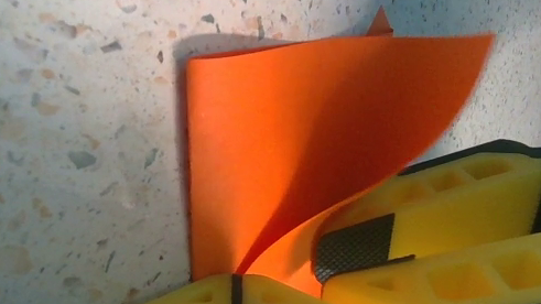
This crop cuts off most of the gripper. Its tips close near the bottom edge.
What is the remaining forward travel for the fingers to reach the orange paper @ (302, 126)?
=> approx. 2.5 cm
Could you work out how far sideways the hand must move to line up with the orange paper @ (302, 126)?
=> right 1.5 cm
